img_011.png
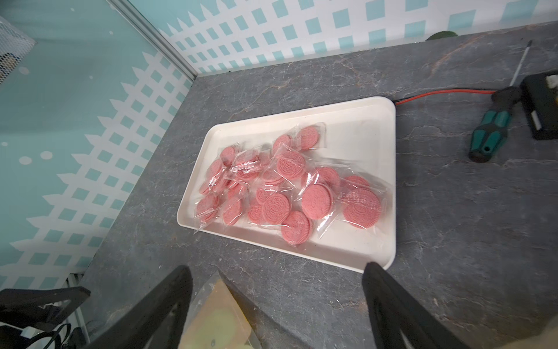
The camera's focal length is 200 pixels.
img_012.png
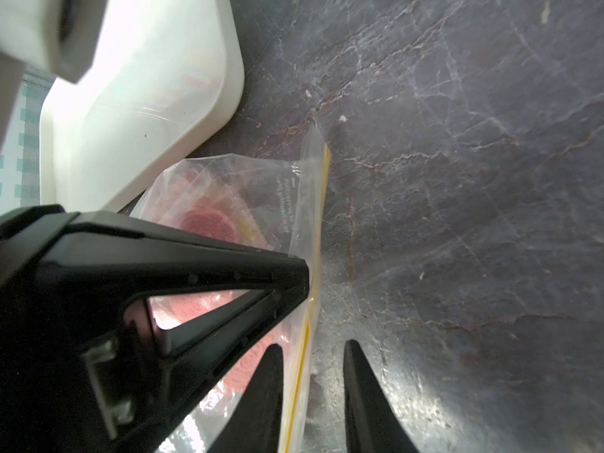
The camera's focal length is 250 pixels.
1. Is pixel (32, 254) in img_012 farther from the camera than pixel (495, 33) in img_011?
no
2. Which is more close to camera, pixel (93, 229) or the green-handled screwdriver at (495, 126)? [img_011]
the green-handled screwdriver at (495, 126)
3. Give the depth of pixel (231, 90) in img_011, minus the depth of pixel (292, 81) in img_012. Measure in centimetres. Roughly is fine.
40 cm
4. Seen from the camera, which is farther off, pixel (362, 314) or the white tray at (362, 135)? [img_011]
the white tray at (362, 135)
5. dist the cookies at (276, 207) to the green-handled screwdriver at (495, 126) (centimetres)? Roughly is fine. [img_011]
27 cm
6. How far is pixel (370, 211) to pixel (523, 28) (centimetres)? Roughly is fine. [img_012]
9 cm
